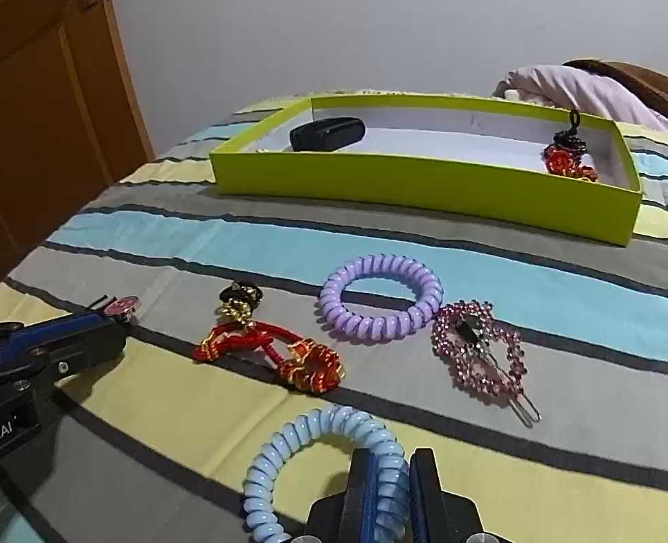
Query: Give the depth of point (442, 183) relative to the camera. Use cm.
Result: about 22.6cm
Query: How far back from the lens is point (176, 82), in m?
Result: about 1.229m
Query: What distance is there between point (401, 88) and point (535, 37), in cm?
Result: about 48.4cm
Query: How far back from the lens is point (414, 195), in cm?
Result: about 23.9cm
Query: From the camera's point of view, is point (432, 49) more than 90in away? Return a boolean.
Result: false
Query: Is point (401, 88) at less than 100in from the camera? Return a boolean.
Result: true
